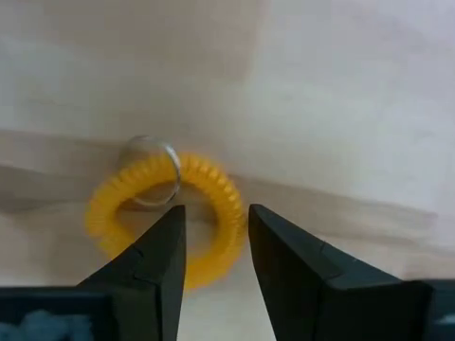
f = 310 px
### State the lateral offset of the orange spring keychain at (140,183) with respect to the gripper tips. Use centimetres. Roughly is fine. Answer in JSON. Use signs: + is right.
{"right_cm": -3}

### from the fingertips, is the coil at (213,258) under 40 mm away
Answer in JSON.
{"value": true}

